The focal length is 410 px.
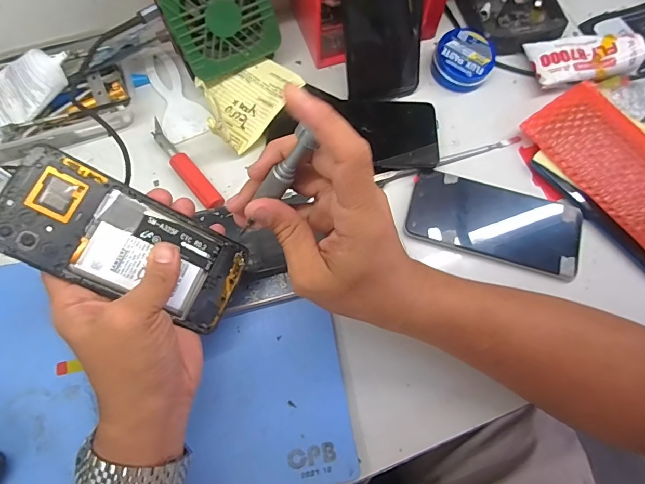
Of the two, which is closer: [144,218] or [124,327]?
[124,327]

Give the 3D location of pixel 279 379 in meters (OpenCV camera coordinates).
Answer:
(-0.035, 0.112, 0.333)

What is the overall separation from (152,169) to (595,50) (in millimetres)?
476

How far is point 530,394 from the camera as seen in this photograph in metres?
0.300

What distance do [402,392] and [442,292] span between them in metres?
0.107

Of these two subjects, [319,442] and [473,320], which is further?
[319,442]

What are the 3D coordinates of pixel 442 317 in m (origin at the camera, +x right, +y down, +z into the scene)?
(0.082, 0.052, 0.280)

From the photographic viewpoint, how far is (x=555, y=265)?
0.370m

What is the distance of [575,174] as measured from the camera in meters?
0.393

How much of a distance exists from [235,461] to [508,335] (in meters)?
0.224

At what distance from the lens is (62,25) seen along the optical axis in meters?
0.406

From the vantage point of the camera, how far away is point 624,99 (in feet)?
1.446

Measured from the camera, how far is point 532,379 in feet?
0.953

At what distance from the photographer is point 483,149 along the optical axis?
16.64 inches

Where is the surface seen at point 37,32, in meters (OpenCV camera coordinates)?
(-0.275, -0.202, 0.404)

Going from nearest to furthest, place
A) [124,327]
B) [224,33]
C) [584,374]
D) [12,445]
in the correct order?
[124,327], [584,374], [12,445], [224,33]

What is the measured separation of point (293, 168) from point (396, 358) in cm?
19.0

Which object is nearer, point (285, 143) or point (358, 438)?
point (285, 143)

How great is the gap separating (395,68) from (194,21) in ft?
0.647

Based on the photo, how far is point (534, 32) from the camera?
452mm

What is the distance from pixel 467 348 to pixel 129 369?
219 millimetres

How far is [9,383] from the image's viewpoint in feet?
1.083

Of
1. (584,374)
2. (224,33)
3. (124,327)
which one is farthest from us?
(224,33)
